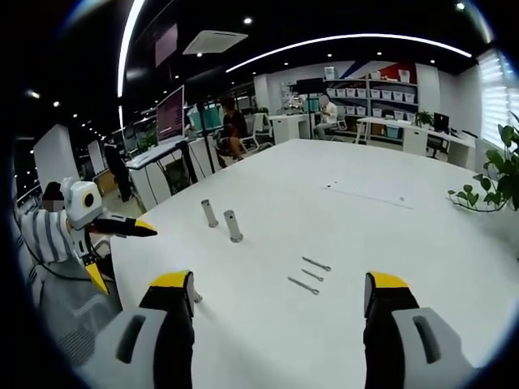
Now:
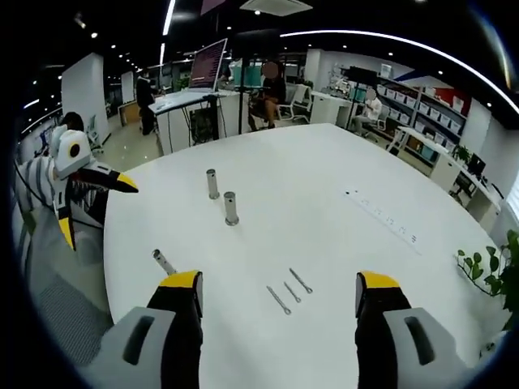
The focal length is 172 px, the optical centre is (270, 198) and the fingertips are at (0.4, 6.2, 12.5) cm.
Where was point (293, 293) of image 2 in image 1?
[313, 275]
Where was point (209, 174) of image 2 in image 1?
[204, 204]
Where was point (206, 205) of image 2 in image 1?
[209, 232]
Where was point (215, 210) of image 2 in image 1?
[218, 234]
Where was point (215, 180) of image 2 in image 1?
[210, 208]
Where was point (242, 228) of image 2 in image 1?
[248, 240]
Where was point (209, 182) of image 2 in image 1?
[206, 212]
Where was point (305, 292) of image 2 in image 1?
[324, 271]
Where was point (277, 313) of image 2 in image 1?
[305, 295]
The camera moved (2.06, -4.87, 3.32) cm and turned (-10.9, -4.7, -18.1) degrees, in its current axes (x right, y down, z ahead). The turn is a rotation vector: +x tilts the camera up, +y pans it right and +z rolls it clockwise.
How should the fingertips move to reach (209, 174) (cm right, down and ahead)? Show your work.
In image 1: (204, 204)
Lens distortion: small
Corrected for the turn = (204, 204) rotated by (10.9, 4.7, 18.1) degrees = (225, 153)
Shift in y = 153 - 174 = -21 px
Pixels from centre = 153 - 198 = -45 px
Depth = (focal length * move down - pixels from centre * move ahead) / shift = (172 * (-4.87) - (-45) * 3.32) / (-21) = (-837.64 - (-149.4)) / (-21) = -688.24 / (-21) = 32.8 cm
Right of the camera ~ -12.1 cm
Down from the camera ~ -4.8 cm
From the fingertips = (right, down, depth) - fingertips = (-12.1, -4.8, 32.8) - (0.4, 6.2, 12.5) = (-12.5, -11.0, 20.3) cm
If I closed now, would that point be between the fingertips? no
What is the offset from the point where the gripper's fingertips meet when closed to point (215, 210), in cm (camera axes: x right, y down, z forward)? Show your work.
In image 1: (218, 234)
Lens distortion: small
Corrected for the turn = (218, 234) rotated by (10.9, 4.7, 18.1) degrees = (230, 186)
Shift in y = 186 - 210 = -24 px
Pixels from centre = 186 - 198 = -12 px
Depth = (focal length * move down - pixels from centre * move ahead) / shift = (172 * (-4.87) - (-12) * 3.32) / (-24) = (-837.64 - (-39.84)) / (-24) = -797.8 / (-24) = 33.2 cm
Right of the camera ~ -11.0 cm
Down from the camera ~ 2.3 cm
From the fingertips = (right, down, depth) - fingertips = (-11.0, 2.3, 33.2) - (0.4, 6.2, 12.5) = (-11.4, -3.9, 20.7) cm
If I closed now, would that point be between the fingertips? no
